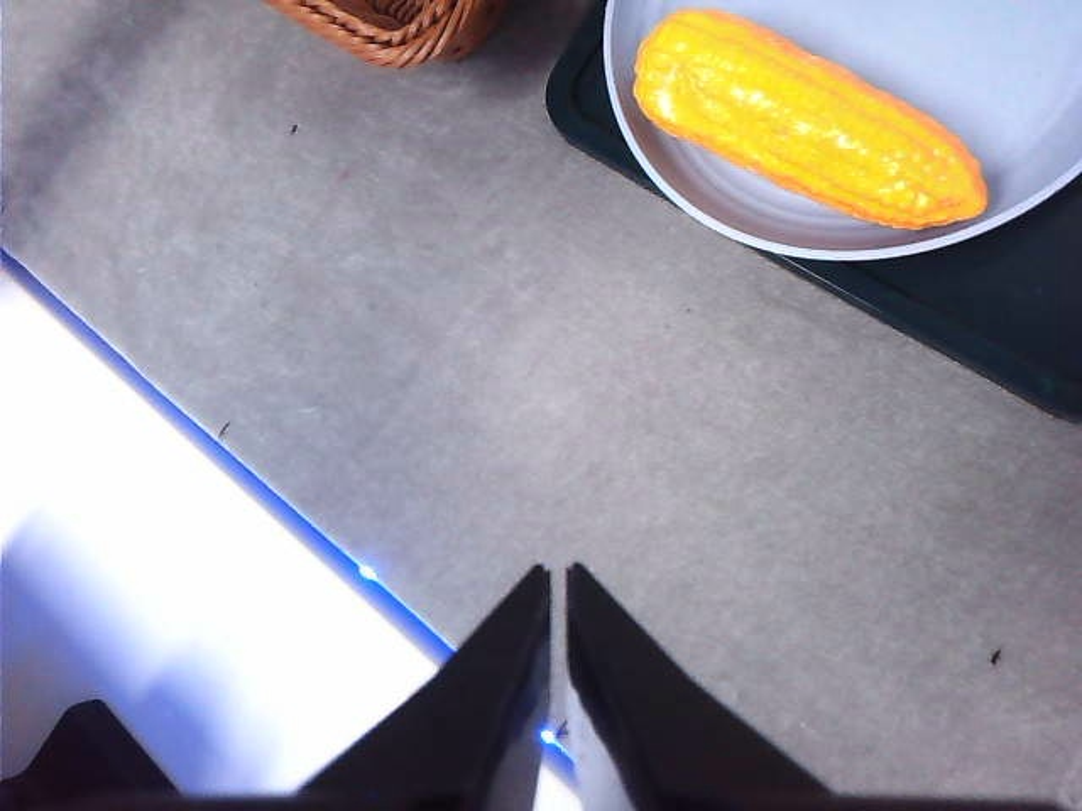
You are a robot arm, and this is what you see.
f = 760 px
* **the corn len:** 13.5 centimeters
